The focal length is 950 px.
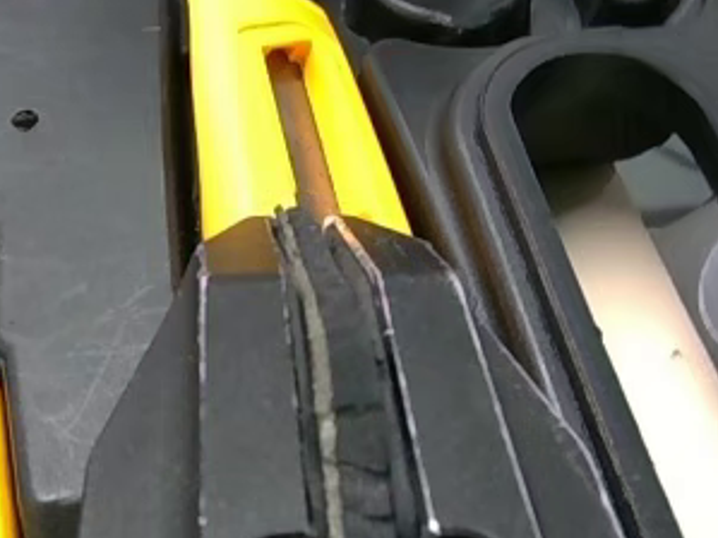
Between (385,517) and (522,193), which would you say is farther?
(522,193)

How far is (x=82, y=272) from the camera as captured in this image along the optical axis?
0.397 ft

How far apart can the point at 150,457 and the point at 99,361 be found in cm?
5.6

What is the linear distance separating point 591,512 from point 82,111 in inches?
4.15

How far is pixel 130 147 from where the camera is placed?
137mm

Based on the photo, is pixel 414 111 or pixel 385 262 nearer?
pixel 385 262

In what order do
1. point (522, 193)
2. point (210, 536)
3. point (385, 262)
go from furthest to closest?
1. point (522, 193)
2. point (385, 262)
3. point (210, 536)

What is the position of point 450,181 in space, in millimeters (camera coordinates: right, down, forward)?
(13, -12, 136)

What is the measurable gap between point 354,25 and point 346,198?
6.1cm

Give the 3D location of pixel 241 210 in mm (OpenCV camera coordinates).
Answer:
(-14, -7, 108)

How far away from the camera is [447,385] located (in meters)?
0.065

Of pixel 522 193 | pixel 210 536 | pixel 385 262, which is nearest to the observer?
pixel 210 536

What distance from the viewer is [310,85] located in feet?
0.434

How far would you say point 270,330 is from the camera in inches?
2.64

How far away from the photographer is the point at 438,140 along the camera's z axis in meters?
0.142

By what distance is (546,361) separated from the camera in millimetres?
111

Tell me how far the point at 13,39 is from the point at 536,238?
0.089m

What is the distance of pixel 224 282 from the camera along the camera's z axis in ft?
0.236

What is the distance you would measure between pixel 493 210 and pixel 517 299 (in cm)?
1.6

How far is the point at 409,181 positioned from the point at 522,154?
0.016m

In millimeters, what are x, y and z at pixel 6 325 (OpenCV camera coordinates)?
(-44, 7, 114)

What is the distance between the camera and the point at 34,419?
106mm
